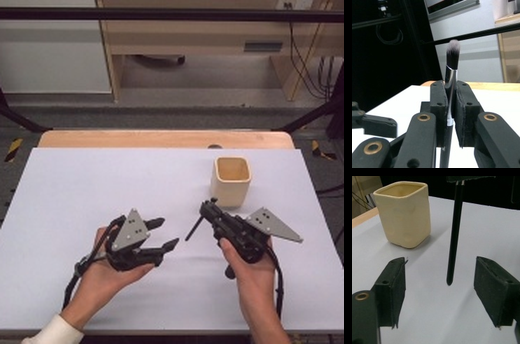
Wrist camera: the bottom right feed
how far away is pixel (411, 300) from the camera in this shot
I'd estimate 0.225 m.
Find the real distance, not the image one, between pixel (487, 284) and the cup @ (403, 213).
0.211 m or so.
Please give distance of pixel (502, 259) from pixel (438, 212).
About 0.233 m apart.
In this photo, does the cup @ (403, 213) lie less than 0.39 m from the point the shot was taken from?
yes
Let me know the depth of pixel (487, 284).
Roughly 0.087 m.
